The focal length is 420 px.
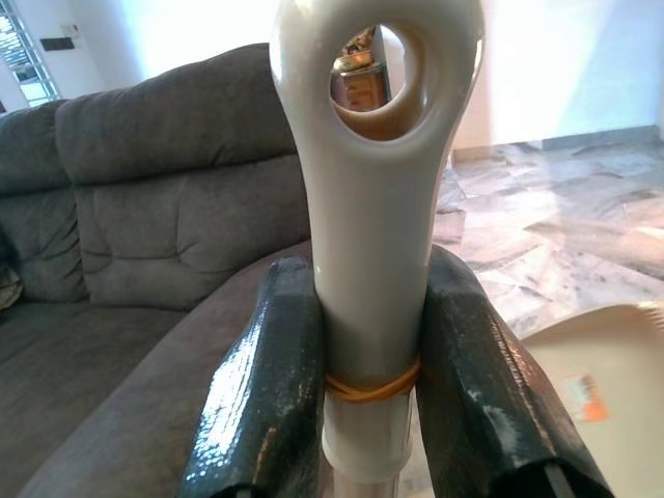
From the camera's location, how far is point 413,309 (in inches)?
2.93

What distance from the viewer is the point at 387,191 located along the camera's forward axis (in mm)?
61

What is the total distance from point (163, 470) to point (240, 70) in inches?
27.30

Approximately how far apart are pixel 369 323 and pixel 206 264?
2.826 ft

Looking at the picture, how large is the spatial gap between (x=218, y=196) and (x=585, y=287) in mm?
1174

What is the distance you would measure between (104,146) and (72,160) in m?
0.132

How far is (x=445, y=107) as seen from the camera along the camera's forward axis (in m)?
0.061

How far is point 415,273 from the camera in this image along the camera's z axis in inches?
2.78

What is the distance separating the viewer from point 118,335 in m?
0.886

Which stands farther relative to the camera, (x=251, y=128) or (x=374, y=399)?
(x=251, y=128)

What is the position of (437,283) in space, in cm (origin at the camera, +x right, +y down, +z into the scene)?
(1.9, 0.6, 7.7)

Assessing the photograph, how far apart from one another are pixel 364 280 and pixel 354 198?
0.047 ft

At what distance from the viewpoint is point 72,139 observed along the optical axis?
0.983m

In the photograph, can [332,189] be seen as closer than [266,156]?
Yes

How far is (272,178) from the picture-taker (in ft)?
2.760

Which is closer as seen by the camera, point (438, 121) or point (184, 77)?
point (438, 121)

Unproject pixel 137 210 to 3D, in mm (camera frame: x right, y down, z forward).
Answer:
(-449, -89, 973)

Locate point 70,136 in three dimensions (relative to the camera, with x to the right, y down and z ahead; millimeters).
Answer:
(-612, -263, 985)

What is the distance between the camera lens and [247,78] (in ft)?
2.684

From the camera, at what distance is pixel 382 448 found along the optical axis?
9.4cm

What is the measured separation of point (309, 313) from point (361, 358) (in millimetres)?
16
